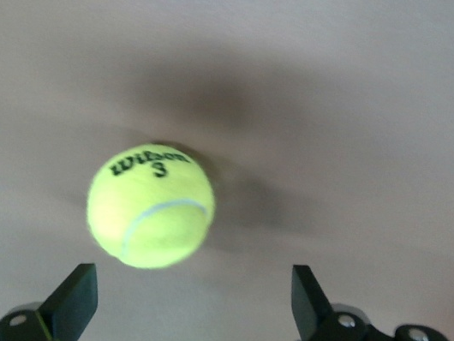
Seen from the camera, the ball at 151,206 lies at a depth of 14.3 cm.
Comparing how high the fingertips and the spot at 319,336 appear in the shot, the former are higher.
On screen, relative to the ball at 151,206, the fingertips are lower.
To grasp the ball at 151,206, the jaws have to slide left.
